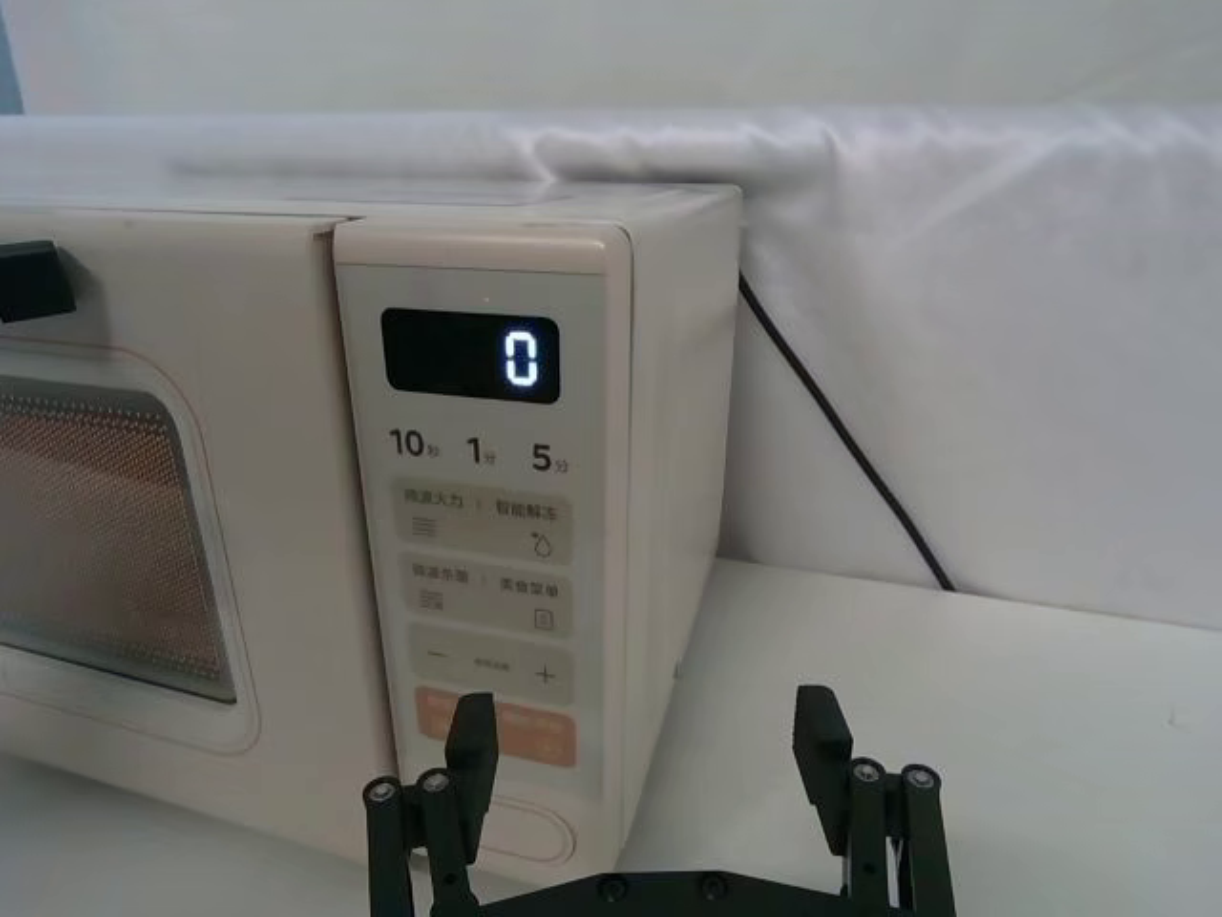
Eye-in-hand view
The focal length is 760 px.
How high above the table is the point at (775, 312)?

18.4 cm

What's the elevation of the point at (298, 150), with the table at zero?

27.7 cm

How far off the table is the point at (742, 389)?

13.1 cm

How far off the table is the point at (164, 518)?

15.0 cm

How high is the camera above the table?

27.0 cm

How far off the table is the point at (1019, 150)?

27.9 cm

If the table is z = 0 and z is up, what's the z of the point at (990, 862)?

0.0 cm

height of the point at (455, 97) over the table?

31.8 cm

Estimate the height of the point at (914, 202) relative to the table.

25.1 cm

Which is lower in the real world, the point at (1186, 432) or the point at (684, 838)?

the point at (684, 838)

